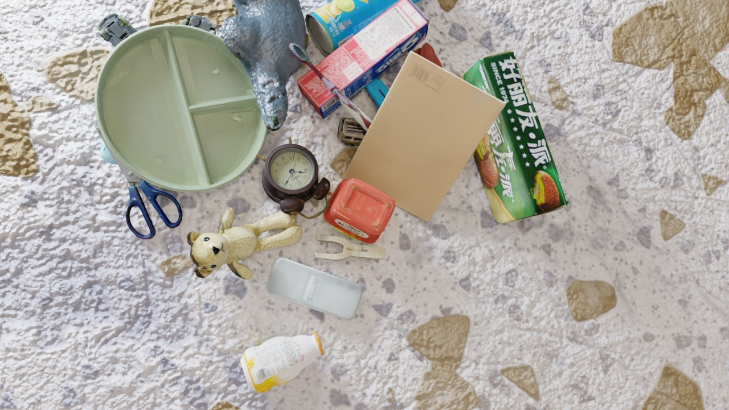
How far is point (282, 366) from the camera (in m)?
0.682
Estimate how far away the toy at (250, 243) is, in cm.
72.6
